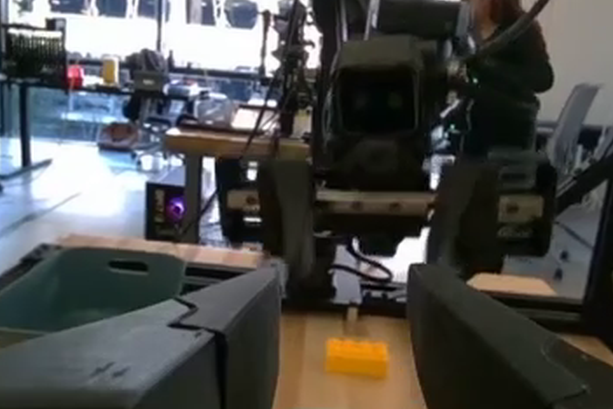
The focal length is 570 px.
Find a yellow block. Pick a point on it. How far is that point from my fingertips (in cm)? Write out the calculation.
Where the fingertips would meet: at (343, 291), depth ≈ 11.0 cm
Yellow block: at (357, 355), depth ≈ 59.2 cm
Ahead = object depth − fingertip depth = 59.2 − 11.0 = 48.2 cm
Right of the fingertips ≈ 5.9 cm
Down from the fingertips ≈ 15.2 cm
Total distance = √(ahead² + right² + down²) = √(48.2² + 5.9² + 15.2²) = 50.9 cm
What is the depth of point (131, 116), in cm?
399.9
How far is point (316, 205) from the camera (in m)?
0.325
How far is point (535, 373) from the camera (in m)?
0.064
